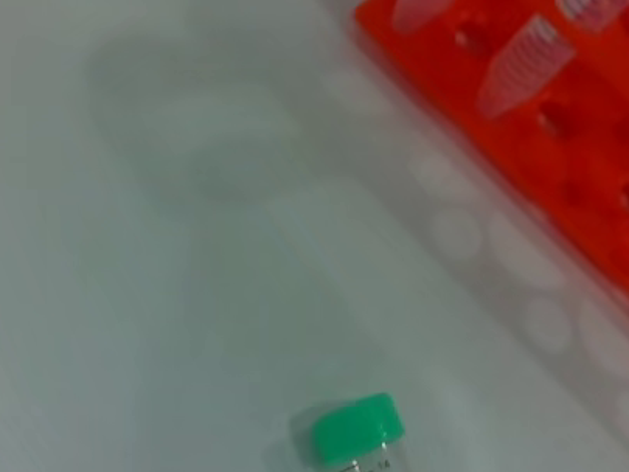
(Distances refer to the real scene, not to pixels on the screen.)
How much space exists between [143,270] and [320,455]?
63 millimetres

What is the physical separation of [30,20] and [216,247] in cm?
7.8

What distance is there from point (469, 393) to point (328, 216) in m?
0.061

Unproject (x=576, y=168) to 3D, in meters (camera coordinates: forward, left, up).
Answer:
(0.297, -0.079, 0.020)

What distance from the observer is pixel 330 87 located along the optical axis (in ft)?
0.924

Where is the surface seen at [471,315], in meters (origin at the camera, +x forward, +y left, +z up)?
(0.266, -0.043, -0.022)

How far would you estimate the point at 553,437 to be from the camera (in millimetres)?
259

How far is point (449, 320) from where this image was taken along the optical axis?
263mm

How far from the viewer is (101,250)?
0.229 meters

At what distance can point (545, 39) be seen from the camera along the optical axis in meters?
0.261

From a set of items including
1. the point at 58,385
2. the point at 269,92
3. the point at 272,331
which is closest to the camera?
the point at 58,385

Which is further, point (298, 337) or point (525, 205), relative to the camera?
point (525, 205)

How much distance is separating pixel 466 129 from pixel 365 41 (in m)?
0.042

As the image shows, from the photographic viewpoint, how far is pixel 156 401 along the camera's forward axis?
218mm

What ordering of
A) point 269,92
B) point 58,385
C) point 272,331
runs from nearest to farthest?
1. point 58,385
2. point 272,331
3. point 269,92

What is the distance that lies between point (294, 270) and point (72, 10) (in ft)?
0.305

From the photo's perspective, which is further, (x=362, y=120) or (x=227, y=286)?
(x=362, y=120)

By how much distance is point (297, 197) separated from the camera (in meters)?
0.260

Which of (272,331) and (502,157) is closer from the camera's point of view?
(272,331)

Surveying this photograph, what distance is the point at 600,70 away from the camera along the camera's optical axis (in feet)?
0.820

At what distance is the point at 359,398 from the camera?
240 millimetres

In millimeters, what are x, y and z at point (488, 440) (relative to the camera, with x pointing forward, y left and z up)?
(251, -46, -54)

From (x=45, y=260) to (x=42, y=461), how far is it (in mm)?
48
